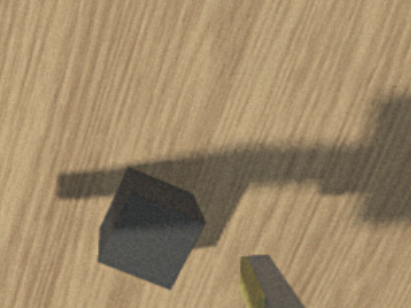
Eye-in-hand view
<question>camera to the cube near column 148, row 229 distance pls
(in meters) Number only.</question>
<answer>0.180</answer>
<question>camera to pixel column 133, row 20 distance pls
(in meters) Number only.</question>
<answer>0.187</answer>
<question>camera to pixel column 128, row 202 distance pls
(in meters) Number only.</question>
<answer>0.176</answer>
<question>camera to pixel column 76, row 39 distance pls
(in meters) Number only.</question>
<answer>0.185</answer>
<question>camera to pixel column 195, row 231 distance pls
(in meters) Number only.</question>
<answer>0.184</answer>
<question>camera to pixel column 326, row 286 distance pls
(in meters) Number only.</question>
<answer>0.235</answer>
